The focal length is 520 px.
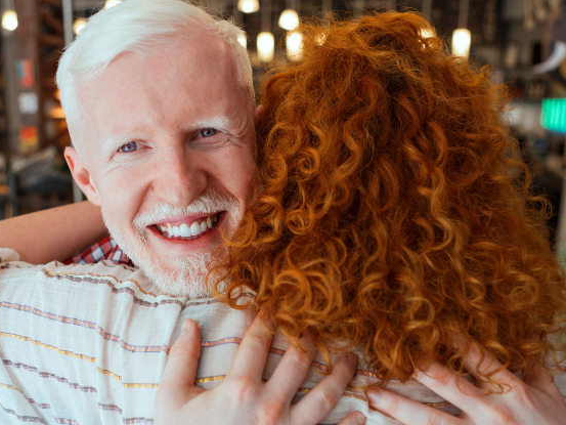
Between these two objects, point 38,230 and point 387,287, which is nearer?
point 387,287

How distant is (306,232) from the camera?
0.71m

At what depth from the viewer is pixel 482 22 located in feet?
28.5

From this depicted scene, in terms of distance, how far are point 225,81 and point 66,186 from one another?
9.55 feet

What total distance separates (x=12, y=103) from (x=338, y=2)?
668 centimetres

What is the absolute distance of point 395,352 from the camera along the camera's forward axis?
0.66 metres

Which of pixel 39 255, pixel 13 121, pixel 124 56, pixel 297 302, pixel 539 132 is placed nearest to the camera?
pixel 297 302

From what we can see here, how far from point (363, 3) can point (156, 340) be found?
31.2 feet

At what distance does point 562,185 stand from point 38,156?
4.23 m

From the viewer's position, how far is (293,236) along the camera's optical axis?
0.74 m

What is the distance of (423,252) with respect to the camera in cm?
70

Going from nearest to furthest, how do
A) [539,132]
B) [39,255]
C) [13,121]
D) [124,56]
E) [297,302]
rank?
[297,302]
[124,56]
[39,255]
[539,132]
[13,121]

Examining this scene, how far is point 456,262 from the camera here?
69 cm

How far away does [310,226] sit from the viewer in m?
0.70

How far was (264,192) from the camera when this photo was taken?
781 millimetres

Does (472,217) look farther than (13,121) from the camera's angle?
No

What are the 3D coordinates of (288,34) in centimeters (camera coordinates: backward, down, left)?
(-98, -33, -1)

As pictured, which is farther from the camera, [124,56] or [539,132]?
[539,132]

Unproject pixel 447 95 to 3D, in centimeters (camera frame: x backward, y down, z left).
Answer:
(-81, -17, -24)

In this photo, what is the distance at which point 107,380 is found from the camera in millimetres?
710

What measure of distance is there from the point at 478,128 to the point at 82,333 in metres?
0.66

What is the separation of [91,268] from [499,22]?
917 cm

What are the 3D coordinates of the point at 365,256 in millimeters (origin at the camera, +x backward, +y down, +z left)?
(-699, 59, -109)
